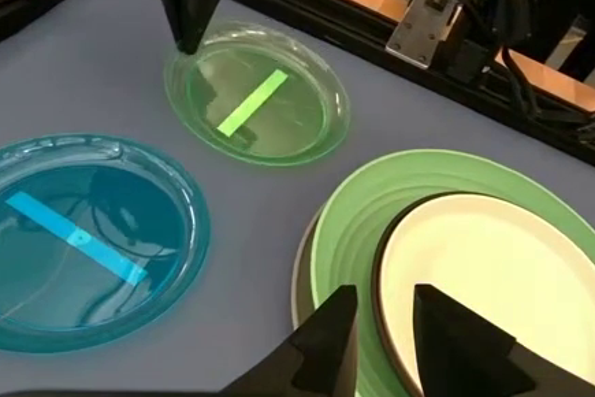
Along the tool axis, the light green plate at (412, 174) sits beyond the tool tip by 243 millimetres.
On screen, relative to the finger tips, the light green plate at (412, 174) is higher.
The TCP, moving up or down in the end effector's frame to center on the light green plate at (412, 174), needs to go 26 millimetres down.
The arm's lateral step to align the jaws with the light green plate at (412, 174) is 44 millimetres to the right.
